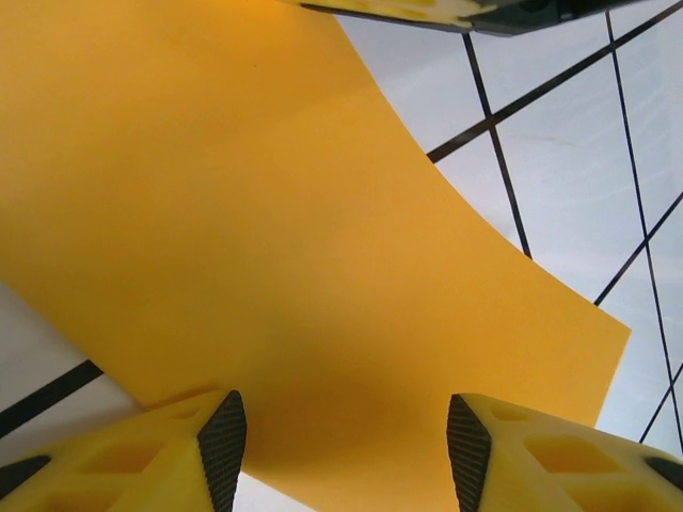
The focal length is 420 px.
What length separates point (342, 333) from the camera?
110mm

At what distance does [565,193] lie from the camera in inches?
6.77

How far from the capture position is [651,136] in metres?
0.218

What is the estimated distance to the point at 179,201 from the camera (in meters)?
0.086

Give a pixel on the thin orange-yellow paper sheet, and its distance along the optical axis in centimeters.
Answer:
[267, 213], 9.7 centimeters

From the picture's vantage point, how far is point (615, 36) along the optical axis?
0.190 metres

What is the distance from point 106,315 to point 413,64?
0.102 metres

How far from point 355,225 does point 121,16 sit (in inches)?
2.63

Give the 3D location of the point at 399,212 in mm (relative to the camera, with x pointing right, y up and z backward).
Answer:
(17, 13, -120)

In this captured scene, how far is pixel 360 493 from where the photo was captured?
0.117 metres

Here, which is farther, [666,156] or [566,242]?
[666,156]

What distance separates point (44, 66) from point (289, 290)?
2.49 inches

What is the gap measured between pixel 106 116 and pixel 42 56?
1.3 centimetres

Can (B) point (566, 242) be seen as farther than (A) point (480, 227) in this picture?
Yes

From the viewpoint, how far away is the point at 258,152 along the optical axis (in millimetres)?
95

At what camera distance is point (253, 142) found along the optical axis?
0.308ft

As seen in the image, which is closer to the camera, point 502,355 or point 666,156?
point 502,355

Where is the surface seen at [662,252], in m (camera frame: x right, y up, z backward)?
(0.181, 0.004, -0.235)
